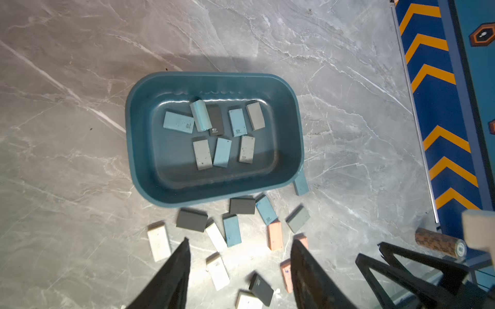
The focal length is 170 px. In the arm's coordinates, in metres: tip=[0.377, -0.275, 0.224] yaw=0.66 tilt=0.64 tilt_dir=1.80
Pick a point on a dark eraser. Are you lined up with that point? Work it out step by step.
Dark eraser: at (191, 220)
Spot straight below the gripper: (210, 204)
Gap right in the image ~ -0.021 m
Gap up in the image ~ -0.032 m
Image right, in the arm's axes = (cos(yaw), sin(yaw)) = (cos(0.66), sin(0.66)) = (0.790, 0.613)
Image up, in the arm's axes = (-sin(yaw), cos(yaw)) = (-0.613, 0.790)
Move = gap right * image right + gap up * image up = -0.021 * (0.790, 0.613) + (-0.032) * (-0.613, 0.790) = (0.003, -0.038) m
Goal = tip + move = (0.377, -0.275) + (0.003, -0.038) = (0.380, -0.313) m
Distance to move = sqrt(0.003**2 + (-0.038)**2) = 0.038 m
Lined up (within 0.02 m)? 0.038 >= 0.02, so no
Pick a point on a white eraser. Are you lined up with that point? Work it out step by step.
White eraser: at (157, 233)
Spot straight below the gripper: (210, 204)
Gap right in the image ~ -0.070 m
Gap up in the image ~ -0.046 m
Image right, in the arm's axes = (cos(yaw), sin(yaw)) = (cos(0.66), sin(0.66)) = (0.790, 0.613)
Image up, in the arm's axes = (-sin(yaw), cos(yaw)) = (-0.613, 0.790)
Move = gap right * image right + gap up * image up = -0.070 * (0.790, 0.613) + (-0.046) * (-0.613, 0.790) = (-0.027, -0.079) m
Goal = tip + move = (0.377, -0.275) + (-0.027, -0.079) = (0.350, -0.354) m
Distance to move = sqrt((-0.027)**2 + (-0.079)**2) = 0.083 m
Lined up (within 0.02 m)? 0.083 >= 0.02, so no
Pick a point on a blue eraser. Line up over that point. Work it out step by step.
Blue eraser: at (178, 122)
Spot straight below the gripper: (210, 204)
Gap right in the image ~ -0.046 m
Gap up in the image ~ 0.112 m
Image right, in the arm's axes = (cos(yaw), sin(yaw)) = (cos(0.66), sin(0.66)) = (0.790, 0.613)
Image up, in the arm's axes = (-sin(yaw), cos(yaw)) = (-0.613, 0.790)
Move = gap right * image right + gap up * image up = -0.046 * (0.790, 0.613) + 0.112 * (-0.613, 0.790) = (-0.105, 0.060) m
Goal = tip + move = (0.377, -0.275) + (-0.105, 0.060) = (0.272, -0.215) m
Distance to move = sqrt((-0.105)**2 + 0.060**2) = 0.121 m
Lined up to begin with (within 0.02 m)? 0.121 >= 0.02, so no
